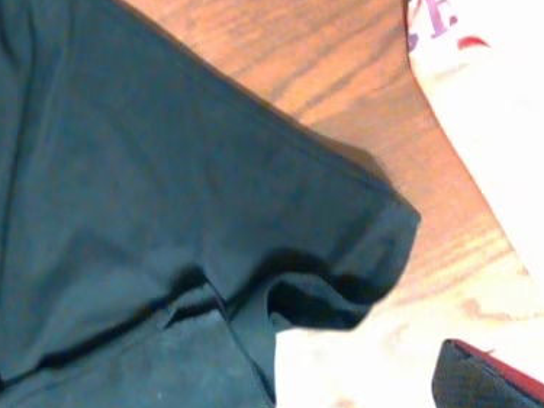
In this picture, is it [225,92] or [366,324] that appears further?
[366,324]

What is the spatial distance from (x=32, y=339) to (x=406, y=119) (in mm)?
340

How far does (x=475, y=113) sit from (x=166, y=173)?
23.7 cm

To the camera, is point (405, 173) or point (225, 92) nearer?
point (225, 92)

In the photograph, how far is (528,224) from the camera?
402 millimetres

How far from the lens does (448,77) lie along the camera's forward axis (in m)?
0.368

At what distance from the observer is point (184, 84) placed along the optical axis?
0.344 meters

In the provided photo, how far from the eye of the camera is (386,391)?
409 mm

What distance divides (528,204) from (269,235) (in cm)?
20.4

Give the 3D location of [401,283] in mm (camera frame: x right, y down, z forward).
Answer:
(101, 64, 396)

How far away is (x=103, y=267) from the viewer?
1.162 ft

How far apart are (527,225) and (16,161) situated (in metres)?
0.400

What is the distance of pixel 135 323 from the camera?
36.5 cm

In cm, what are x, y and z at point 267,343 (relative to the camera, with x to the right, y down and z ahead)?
(-0.4, 11.3, 38.3)

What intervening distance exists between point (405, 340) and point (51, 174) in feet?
1.025

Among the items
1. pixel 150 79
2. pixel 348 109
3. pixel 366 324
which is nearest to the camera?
pixel 150 79

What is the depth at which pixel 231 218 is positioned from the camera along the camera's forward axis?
36.5 cm

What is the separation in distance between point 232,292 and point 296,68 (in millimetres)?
178

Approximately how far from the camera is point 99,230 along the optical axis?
0.349m

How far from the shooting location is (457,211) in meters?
0.393

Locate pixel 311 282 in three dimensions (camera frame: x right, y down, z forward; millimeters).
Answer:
(29, 60, 368)

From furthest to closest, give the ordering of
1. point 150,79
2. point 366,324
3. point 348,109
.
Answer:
point 366,324 → point 348,109 → point 150,79

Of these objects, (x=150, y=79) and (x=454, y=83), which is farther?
(x=454, y=83)
